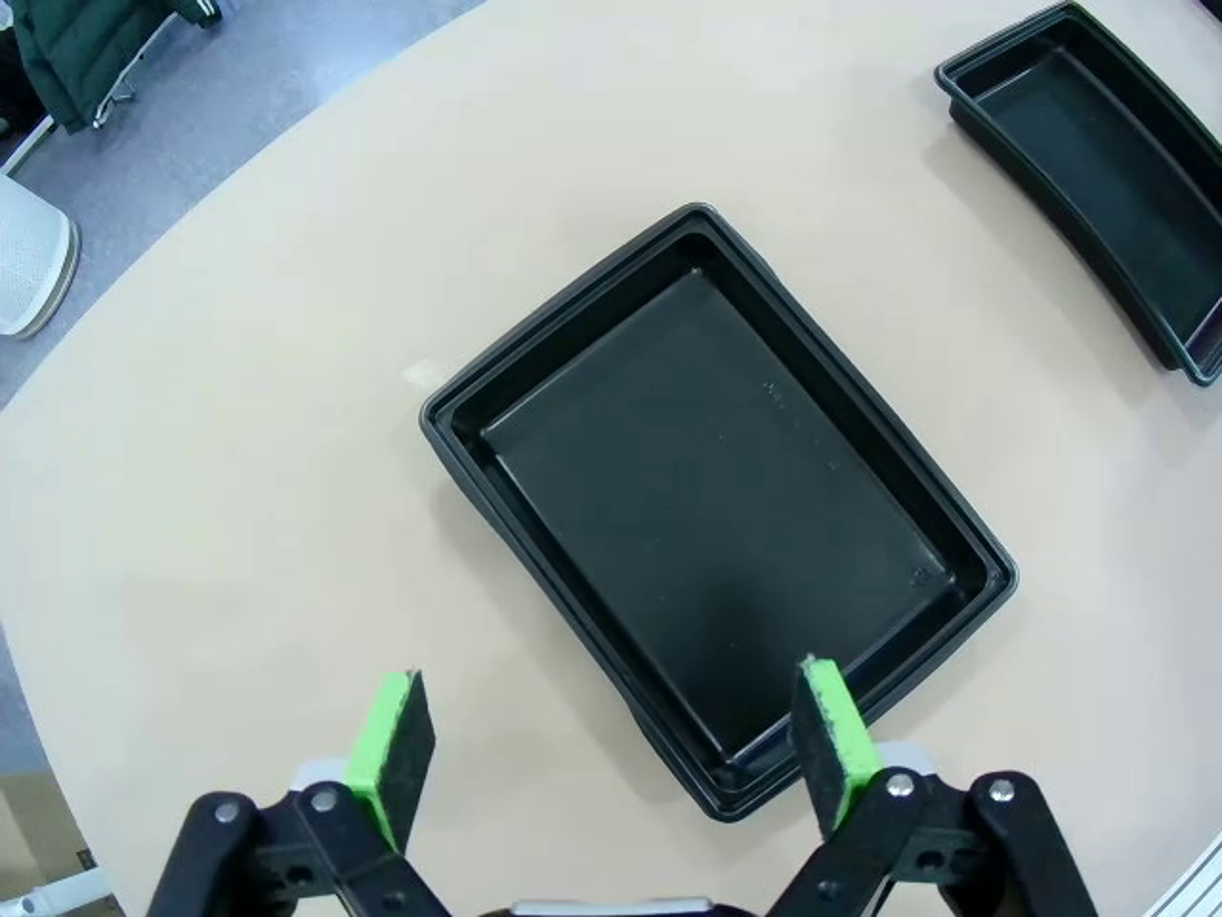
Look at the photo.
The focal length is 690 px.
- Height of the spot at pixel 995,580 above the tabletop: 2.7 cm.
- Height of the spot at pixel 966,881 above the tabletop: 16.5 cm.
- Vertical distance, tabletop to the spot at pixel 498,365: 3.0 cm.
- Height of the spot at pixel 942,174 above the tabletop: 0.0 cm.
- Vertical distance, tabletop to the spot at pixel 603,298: 2.5 cm.
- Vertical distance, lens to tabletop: 26.5 cm.
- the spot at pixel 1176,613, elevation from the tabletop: 0.0 cm.
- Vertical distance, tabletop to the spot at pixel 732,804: 2.8 cm.
